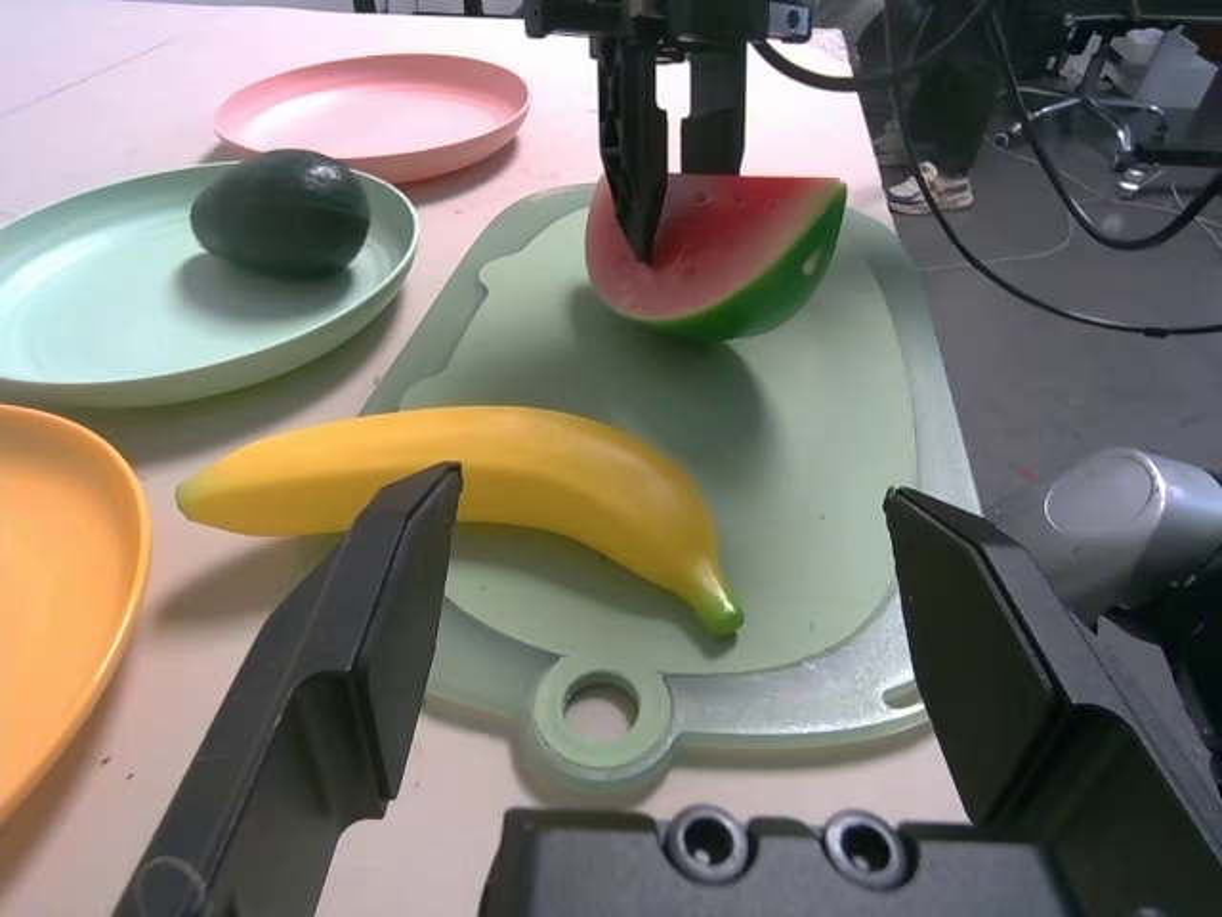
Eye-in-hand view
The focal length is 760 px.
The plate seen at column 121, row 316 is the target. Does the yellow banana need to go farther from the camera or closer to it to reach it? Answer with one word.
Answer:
farther
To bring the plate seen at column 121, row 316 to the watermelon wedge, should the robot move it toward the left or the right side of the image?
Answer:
right
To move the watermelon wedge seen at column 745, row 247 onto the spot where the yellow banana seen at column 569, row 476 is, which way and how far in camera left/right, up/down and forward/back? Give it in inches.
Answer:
2.2 to the left, 3.0 down and 2.0 back
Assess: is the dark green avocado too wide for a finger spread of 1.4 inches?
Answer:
yep
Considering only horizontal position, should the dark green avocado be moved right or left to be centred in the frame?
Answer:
right
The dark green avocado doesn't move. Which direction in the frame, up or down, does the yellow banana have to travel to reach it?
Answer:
up
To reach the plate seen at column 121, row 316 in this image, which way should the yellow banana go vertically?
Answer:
up
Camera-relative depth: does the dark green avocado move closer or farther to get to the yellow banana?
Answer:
closer
